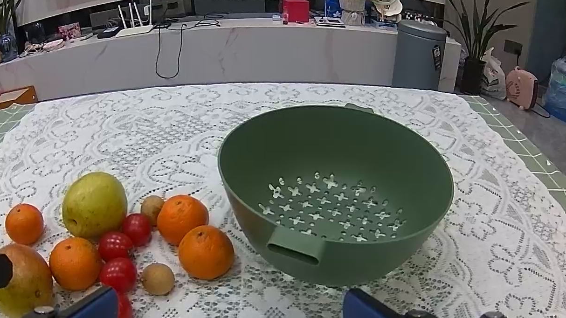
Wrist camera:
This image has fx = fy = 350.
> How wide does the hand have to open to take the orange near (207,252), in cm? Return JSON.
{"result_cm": 4}
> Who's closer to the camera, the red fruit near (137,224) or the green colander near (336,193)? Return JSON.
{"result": "red fruit"}
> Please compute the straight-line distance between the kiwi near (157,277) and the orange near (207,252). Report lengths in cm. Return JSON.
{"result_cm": 4}
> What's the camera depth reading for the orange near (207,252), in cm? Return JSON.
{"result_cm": 27}
